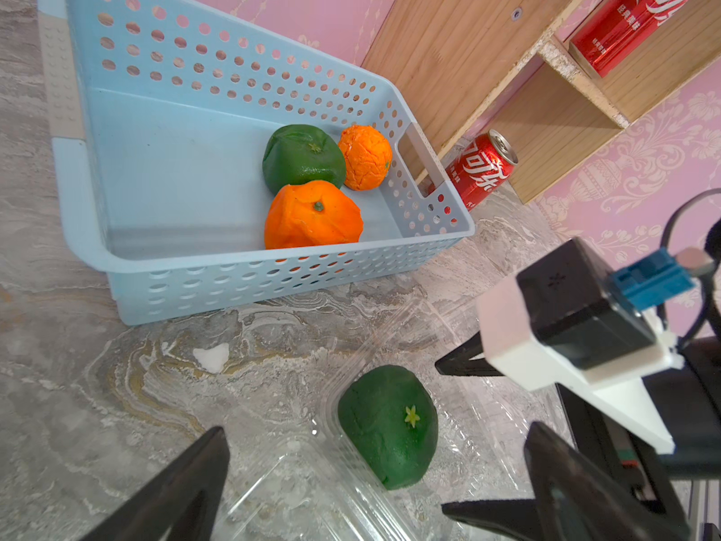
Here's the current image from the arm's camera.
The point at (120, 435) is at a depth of 0.169 m.
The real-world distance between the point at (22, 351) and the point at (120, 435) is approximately 0.063 m.
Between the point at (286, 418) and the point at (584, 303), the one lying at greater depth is the point at (286, 418).
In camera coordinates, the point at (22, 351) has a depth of 0.166 m.
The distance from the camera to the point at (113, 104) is 0.253 m.
